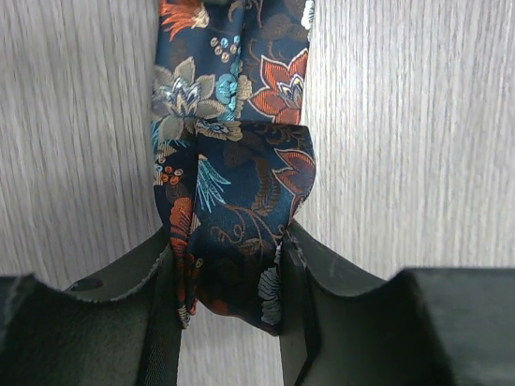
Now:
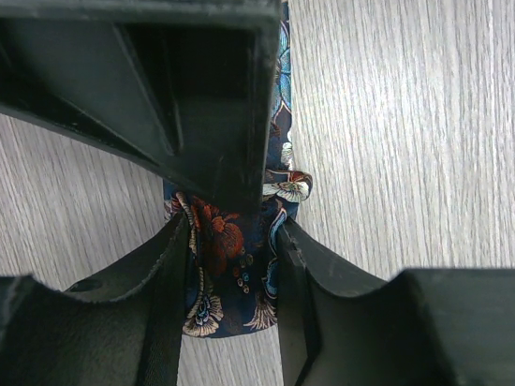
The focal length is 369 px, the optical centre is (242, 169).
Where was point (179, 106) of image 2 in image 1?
moved
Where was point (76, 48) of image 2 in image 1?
out of view
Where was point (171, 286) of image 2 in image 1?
on the gripper
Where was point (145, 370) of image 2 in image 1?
on the gripper
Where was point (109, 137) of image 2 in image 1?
moved
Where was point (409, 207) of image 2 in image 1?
[416, 130]
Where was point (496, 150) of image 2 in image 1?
[504, 81]
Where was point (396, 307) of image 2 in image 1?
on the gripper
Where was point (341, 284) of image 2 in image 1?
on the gripper
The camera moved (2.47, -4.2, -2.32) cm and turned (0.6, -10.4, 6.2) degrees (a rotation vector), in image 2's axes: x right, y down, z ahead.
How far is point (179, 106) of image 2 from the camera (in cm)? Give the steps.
In image 1: it moved, so can't triangulate
Depth ~ 8.1 cm
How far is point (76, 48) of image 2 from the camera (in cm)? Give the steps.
In image 1: out of view, so can't triangulate
Depth ~ 7.1 cm
